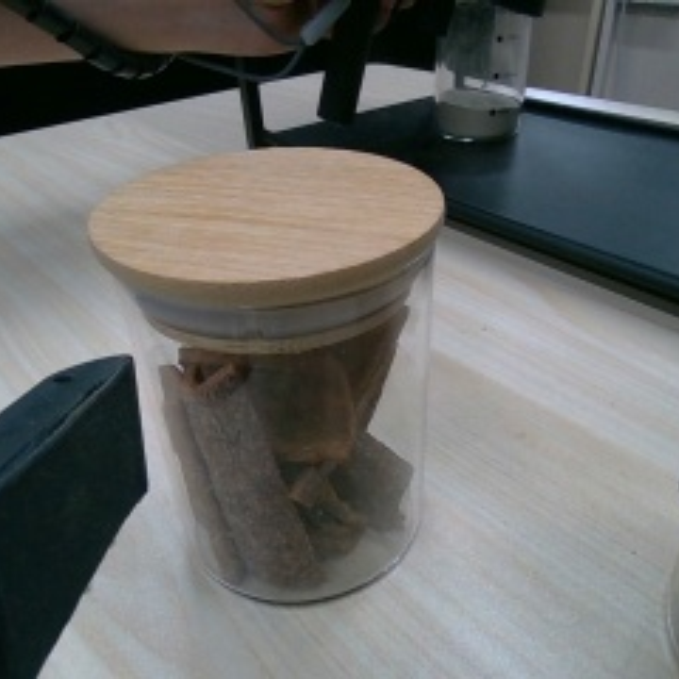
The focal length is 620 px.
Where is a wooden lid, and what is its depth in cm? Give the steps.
Location: (270, 227)
Edge pixels: (91, 227), (437, 227)
Size in pixels = 437 - 91 = 346 px
True size ≈ 6.3 cm
Distance from the camera = focal length × true size / size in pixels = 620 × 6.3 / 346 = 11.3 cm
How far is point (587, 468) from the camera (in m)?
0.178
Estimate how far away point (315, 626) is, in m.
0.140
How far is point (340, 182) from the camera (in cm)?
12.9
